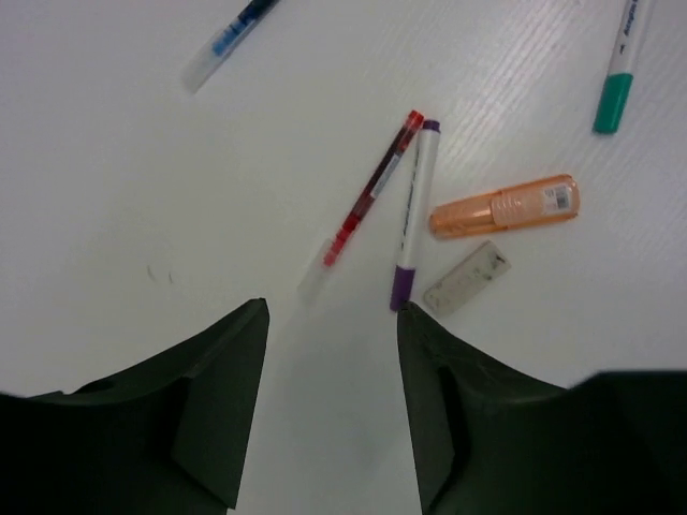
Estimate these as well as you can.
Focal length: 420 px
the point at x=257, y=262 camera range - 0.297 metres
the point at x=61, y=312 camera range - 0.339 metres
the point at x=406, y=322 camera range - 0.129 metres
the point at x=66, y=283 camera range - 0.333 metres
